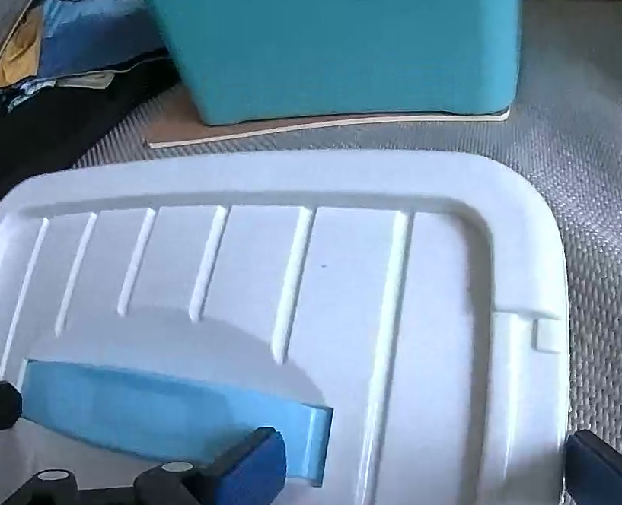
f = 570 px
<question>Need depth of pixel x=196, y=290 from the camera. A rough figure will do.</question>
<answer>7 inches.</answer>
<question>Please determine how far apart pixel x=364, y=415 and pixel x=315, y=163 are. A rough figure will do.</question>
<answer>3 inches.</answer>
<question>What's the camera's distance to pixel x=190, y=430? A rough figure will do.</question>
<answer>6 inches.</answer>
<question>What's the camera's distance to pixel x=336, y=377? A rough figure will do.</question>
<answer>6 inches.</answer>
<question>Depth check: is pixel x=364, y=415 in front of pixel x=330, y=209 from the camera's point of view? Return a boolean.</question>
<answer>True</answer>
